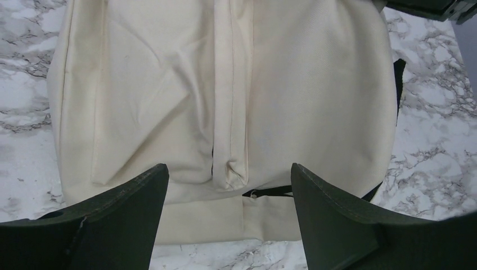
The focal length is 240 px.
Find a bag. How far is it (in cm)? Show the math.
Pixel: (225, 89)
Edges: (52, 121), (395, 121)
Size in the image = 395 - 52 = 343 px
True size ~ 31.7 cm
Distance = focal length * true size / size in the image = 240 * 31.7 / 343 = 22.2 cm
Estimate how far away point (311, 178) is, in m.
0.115
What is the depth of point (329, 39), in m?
0.209
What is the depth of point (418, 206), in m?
0.458
